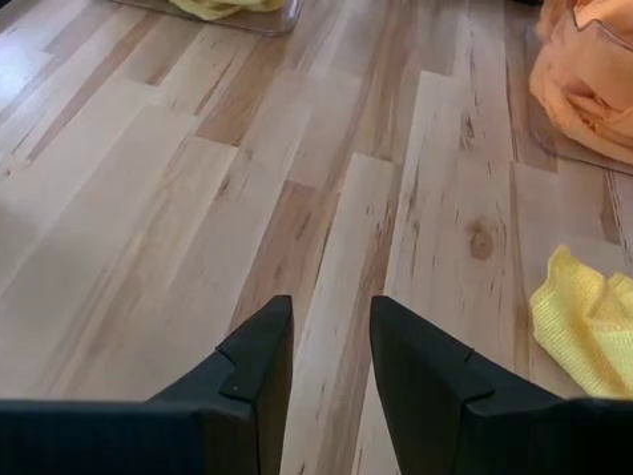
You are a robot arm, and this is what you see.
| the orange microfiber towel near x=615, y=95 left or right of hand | Right. |
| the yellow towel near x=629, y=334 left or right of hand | Right. |
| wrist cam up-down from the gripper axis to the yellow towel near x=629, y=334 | Down 7 centimetres. |
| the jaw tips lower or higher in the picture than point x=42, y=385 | Higher. |
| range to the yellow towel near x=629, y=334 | 23 centimetres. |
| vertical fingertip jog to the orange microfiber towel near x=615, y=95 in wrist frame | Up 5 centimetres. |
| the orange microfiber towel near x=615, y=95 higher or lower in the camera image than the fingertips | Higher. |
